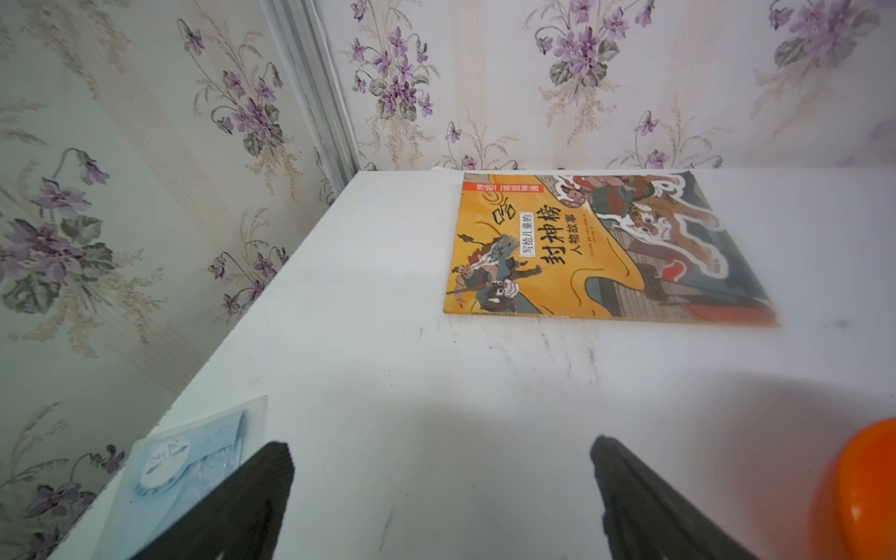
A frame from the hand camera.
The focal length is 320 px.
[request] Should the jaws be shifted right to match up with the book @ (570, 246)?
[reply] Yes
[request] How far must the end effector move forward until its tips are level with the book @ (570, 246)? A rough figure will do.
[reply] Estimated 8 inches.
